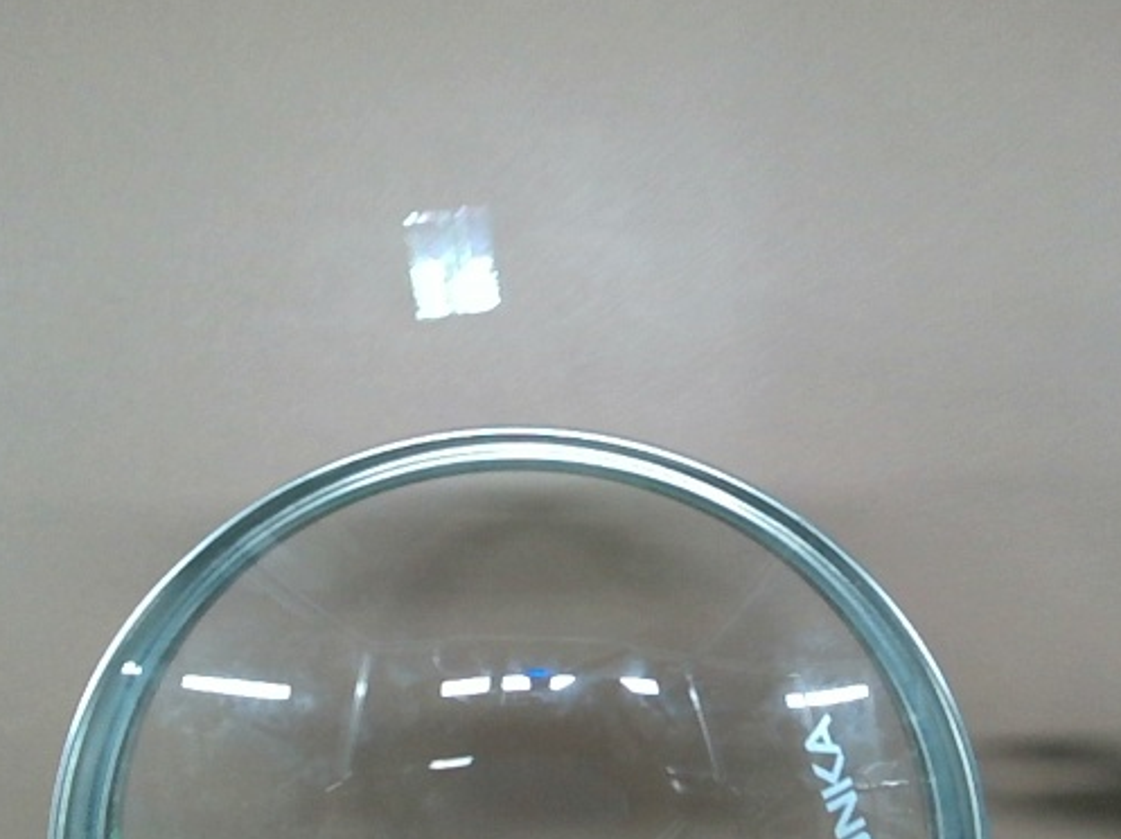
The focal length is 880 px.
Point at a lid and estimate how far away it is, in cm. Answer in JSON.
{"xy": [558, 650], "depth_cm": 26.8}
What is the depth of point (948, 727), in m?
0.174
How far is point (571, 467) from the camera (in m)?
0.165
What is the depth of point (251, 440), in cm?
27.2
